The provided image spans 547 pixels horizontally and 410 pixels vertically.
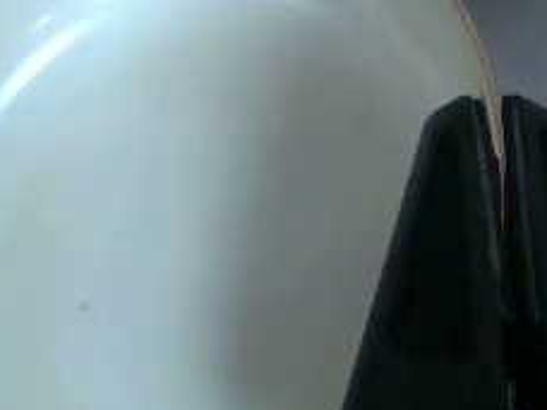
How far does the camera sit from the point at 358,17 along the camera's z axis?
0.466ft

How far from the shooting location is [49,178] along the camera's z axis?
0.573ft

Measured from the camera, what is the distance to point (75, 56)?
0.17 metres

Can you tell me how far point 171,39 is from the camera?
165 millimetres

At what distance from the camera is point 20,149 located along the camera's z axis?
6.85 inches

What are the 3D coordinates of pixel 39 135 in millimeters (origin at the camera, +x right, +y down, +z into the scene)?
(-46, -15, 173)

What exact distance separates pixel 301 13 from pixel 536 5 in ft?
1.42

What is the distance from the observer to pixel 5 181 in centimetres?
17.5

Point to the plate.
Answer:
(104, 264)

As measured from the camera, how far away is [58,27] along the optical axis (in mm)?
169

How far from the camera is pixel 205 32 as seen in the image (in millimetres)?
162

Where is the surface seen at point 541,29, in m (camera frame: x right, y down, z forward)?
(0.186, -0.122, 0.525)
